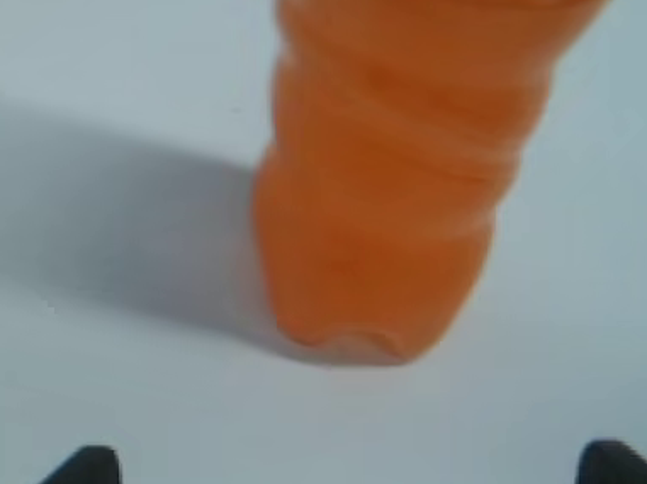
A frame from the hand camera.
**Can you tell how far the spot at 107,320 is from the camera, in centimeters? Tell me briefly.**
The camera sees the spot at 107,320 at a depth of 21.1 cm.

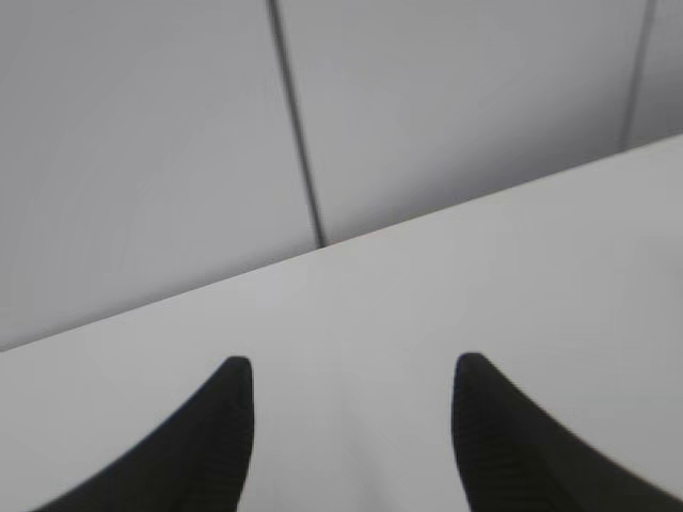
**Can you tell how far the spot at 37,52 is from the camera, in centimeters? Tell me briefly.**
The camera sees the spot at 37,52 at a depth of 36.0 cm.

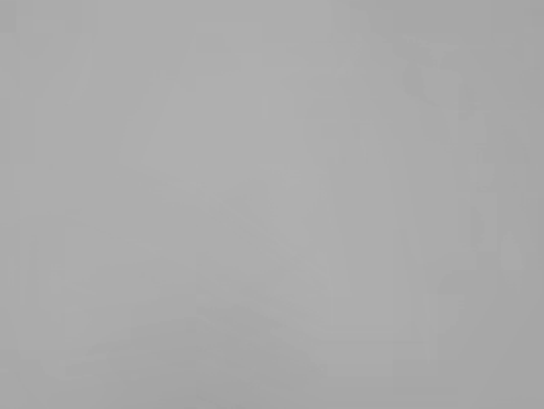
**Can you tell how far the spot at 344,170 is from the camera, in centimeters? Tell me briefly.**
The camera sees the spot at 344,170 at a depth of 55.1 cm.

